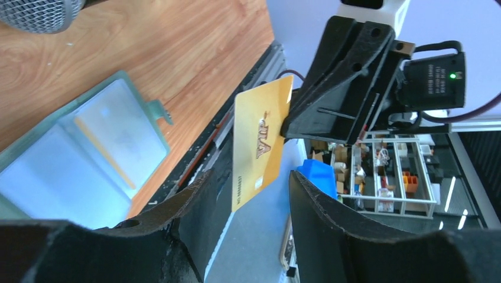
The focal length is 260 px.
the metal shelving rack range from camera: 424 cm.
